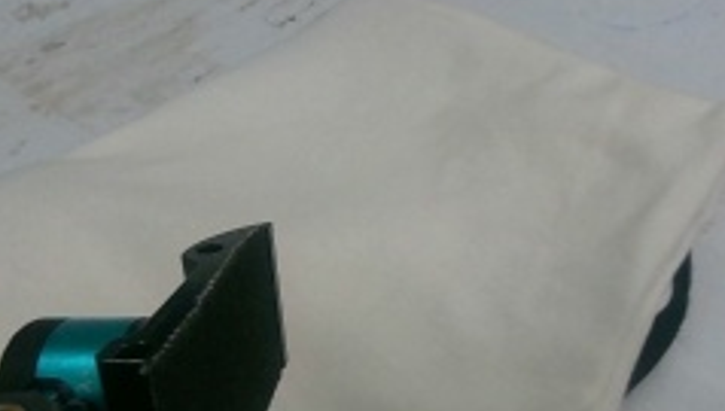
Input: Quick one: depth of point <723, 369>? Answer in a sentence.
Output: Measured from the camera, point <723, 369> is 15.1 cm away.
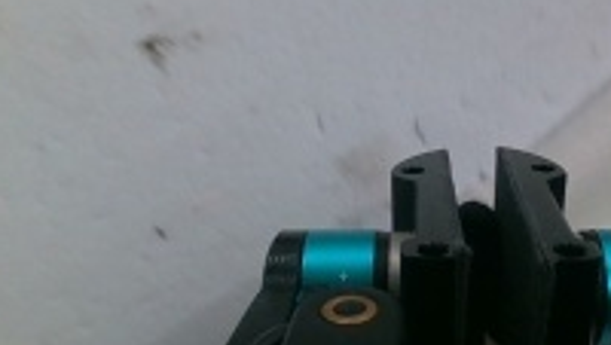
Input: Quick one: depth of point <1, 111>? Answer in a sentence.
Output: Measured from the camera, point <1, 111> is 13.7 cm away.
